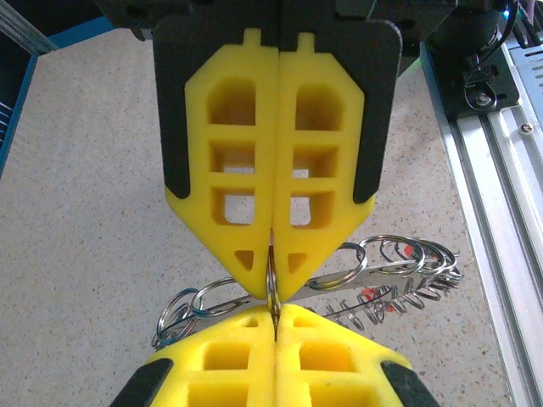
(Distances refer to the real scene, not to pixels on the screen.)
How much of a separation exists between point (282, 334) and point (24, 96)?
817 millimetres

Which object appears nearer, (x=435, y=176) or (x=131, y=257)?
(x=435, y=176)

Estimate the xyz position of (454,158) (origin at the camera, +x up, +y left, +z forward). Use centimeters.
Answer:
(4.7, -19.3, 34.6)

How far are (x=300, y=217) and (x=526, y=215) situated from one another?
0.217 meters

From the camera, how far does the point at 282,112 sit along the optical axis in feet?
0.235

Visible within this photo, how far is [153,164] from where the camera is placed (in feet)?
1.564

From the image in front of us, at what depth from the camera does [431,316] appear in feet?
0.989

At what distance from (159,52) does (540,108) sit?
407 millimetres

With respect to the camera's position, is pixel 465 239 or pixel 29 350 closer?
pixel 465 239

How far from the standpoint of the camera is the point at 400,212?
34.3 cm

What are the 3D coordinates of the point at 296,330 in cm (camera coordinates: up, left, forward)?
(-2.9, -0.6, 7.5)

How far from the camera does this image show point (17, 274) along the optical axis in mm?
486

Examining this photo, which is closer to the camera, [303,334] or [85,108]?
[303,334]

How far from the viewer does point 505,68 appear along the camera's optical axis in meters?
0.352

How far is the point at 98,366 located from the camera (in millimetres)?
390

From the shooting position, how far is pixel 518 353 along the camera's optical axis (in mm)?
272

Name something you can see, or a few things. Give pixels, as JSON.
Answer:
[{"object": "keyring", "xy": [273, 284]}]

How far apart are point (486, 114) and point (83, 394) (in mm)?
554
